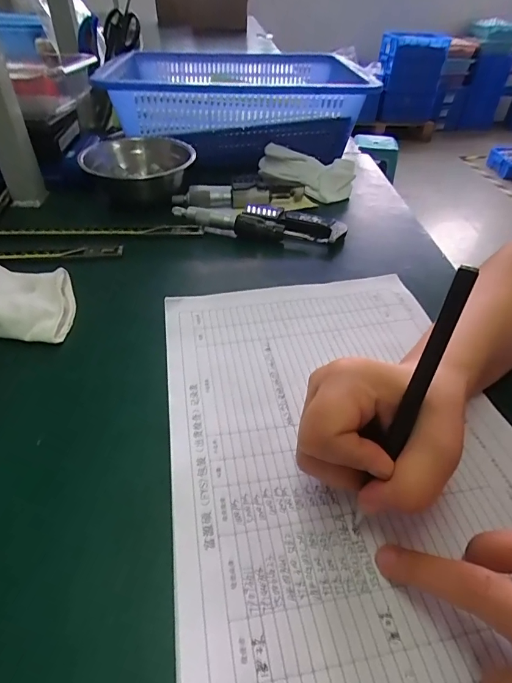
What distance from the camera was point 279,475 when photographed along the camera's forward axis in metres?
0.232

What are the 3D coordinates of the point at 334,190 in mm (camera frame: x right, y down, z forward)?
(97, -187, 501)

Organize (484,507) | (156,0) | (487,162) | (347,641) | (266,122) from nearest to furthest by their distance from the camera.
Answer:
(347,641)
(484,507)
(266,122)
(156,0)
(487,162)

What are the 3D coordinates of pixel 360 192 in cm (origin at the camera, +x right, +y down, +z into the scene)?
(13.8, -19.6, 53.2)

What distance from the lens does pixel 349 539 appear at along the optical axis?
0.207 metres

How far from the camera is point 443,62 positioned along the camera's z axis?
2287 mm

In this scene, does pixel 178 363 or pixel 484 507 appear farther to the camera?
pixel 178 363

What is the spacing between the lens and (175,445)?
0.791ft

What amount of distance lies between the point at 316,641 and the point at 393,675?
32 mm

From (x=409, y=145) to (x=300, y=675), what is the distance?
2819 millimetres

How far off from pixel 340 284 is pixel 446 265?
0.120 m

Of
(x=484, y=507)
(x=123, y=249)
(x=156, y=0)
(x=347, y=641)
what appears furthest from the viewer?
(x=156, y=0)

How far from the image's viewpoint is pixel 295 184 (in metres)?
0.497

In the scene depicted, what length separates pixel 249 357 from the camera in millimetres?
298

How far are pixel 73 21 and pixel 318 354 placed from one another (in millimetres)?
607

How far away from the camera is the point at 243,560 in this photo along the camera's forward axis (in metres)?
0.199

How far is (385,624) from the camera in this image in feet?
0.593

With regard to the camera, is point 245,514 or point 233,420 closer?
point 245,514

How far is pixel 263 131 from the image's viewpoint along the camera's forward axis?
19.91 inches

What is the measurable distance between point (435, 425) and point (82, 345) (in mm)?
272

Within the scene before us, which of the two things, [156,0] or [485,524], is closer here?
[485,524]

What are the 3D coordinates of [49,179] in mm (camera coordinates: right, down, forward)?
(-238, -187, 465)

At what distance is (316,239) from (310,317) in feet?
0.370
